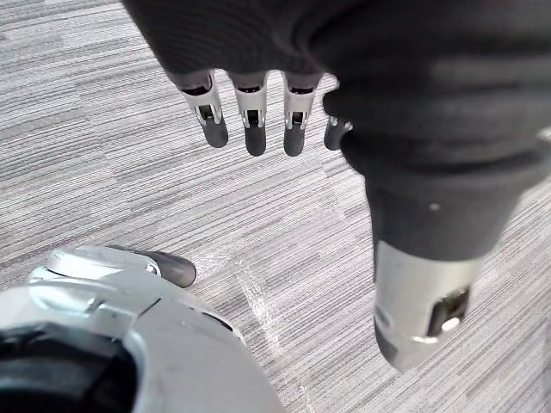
more distant of the point at <252, 185> / the point at <180, 312>	the point at <252, 185>
lens-to-point at <34, 45> distance	46.5 cm
camera-to-point at <119, 168> distance	49.0 cm
estimated depth of the point at <417, 218>	6.4 cm
